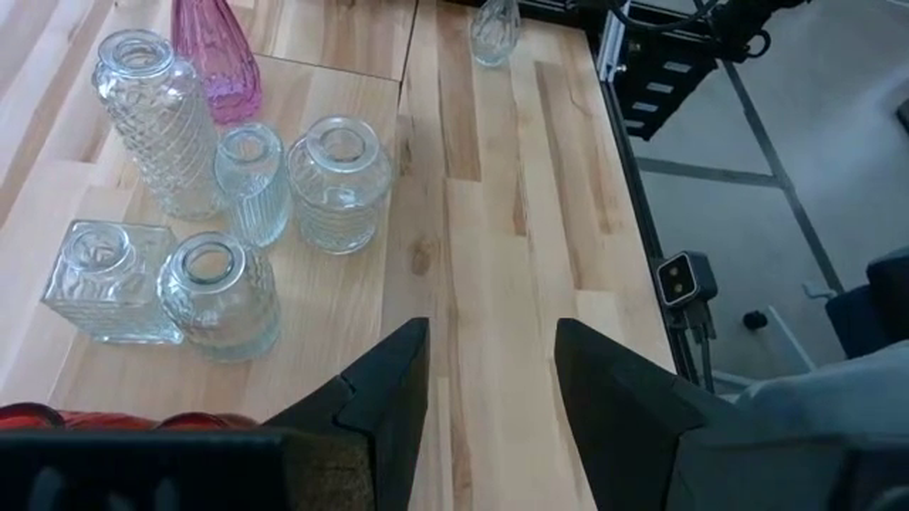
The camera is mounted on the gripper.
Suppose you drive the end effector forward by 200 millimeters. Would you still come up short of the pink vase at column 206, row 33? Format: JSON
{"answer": true}

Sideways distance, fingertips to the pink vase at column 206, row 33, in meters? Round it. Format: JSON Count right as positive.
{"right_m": -0.20}

